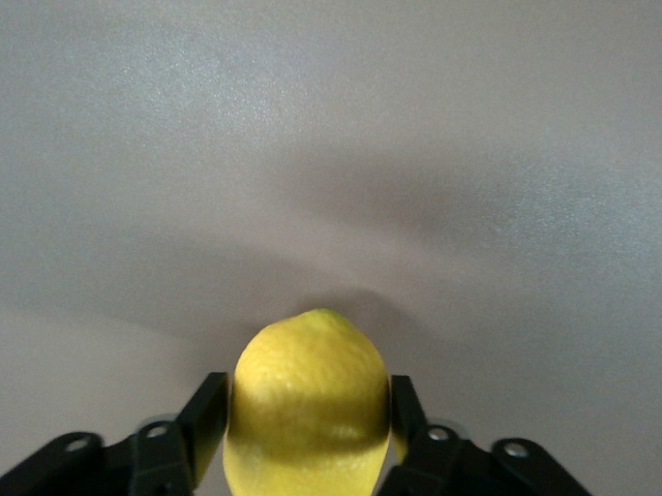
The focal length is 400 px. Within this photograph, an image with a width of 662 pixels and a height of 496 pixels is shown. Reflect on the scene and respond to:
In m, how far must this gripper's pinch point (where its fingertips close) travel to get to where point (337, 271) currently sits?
0.061

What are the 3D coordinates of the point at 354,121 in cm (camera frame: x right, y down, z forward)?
(0.9, -5.7, 17.4)

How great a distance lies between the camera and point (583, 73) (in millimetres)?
166

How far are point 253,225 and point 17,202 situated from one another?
4.46 inches

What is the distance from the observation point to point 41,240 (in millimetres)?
192

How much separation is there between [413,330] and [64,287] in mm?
175

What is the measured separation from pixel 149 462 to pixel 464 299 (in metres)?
0.148

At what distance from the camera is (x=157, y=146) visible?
179 millimetres

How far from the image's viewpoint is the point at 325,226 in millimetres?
186

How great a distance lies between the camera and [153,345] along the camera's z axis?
205 millimetres

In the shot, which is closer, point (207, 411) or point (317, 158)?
point (207, 411)

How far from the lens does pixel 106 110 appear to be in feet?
0.577

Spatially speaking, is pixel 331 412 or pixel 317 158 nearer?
pixel 331 412

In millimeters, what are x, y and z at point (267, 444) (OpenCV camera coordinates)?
(-22, 62, 129)

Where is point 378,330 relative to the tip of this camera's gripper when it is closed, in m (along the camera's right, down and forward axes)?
(0.032, -0.024, 0.035)

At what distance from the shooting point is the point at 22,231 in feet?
0.629

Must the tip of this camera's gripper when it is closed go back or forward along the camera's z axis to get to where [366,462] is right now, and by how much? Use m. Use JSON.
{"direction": "back", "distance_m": 0.033}

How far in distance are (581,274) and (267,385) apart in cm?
15.4

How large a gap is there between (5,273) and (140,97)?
0.371 feet

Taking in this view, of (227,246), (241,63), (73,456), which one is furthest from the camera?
(227,246)

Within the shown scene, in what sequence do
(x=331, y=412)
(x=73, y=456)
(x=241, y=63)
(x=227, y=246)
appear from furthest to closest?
1. (x=227, y=246)
2. (x=241, y=63)
3. (x=331, y=412)
4. (x=73, y=456)

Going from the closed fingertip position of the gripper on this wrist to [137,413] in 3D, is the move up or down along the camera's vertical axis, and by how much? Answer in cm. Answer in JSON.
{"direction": "down", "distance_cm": 2.6}

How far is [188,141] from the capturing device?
17.8 centimetres

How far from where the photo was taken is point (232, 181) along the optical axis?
18.2 cm

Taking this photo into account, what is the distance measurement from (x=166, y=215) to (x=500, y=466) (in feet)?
0.542

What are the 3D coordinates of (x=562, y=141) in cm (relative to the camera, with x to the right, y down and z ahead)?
(9.9, -4.9, 17.3)
